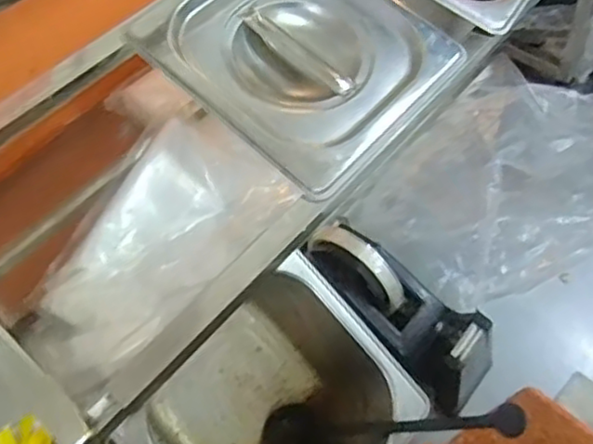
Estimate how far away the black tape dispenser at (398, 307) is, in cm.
53.4
